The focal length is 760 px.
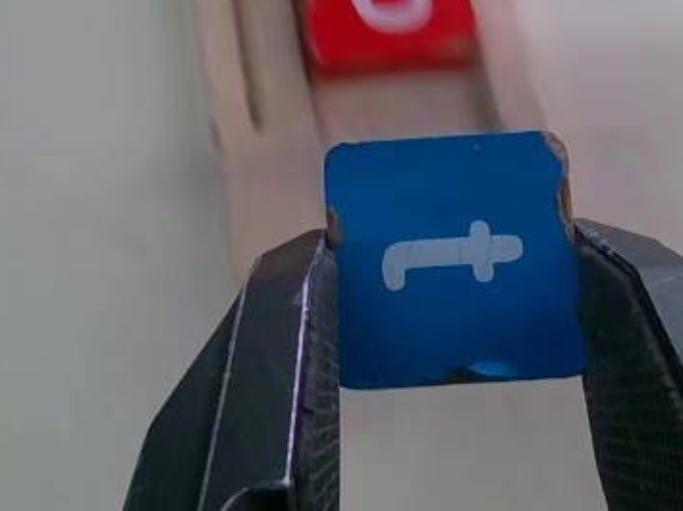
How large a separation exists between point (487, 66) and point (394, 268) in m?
0.058

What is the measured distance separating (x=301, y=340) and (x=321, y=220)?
5.7cm

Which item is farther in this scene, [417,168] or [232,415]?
[417,168]

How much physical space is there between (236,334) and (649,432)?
0.039 meters

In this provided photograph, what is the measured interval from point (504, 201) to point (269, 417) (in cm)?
4.5

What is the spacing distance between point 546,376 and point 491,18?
7.5cm

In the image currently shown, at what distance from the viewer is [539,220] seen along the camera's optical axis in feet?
0.311

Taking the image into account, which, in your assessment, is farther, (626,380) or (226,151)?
(226,151)

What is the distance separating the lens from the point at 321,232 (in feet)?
0.349

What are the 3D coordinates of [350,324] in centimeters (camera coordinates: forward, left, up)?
(9.8, -0.1, -0.9)

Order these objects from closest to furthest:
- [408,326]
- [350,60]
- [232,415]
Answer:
[232,415]
[408,326]
[350,60]

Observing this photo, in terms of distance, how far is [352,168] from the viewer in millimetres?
100

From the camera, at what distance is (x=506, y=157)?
9.7 cm

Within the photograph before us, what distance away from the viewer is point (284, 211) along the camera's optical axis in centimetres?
12.9

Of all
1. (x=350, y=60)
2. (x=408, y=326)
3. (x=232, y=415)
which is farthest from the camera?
(x=350, y=60)

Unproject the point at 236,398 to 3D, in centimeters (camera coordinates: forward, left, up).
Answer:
(6.8, 0.9, -1.2)

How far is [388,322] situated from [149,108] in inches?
2.56

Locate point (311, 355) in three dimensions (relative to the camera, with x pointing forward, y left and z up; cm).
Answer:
(7.2, 0.3, -0.9)

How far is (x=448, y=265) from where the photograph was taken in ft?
0.314

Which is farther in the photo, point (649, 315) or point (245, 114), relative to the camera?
point (245, 114)

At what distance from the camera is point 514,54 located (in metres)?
0.138

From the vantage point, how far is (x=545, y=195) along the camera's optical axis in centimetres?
9.5

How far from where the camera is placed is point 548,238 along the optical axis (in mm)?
95
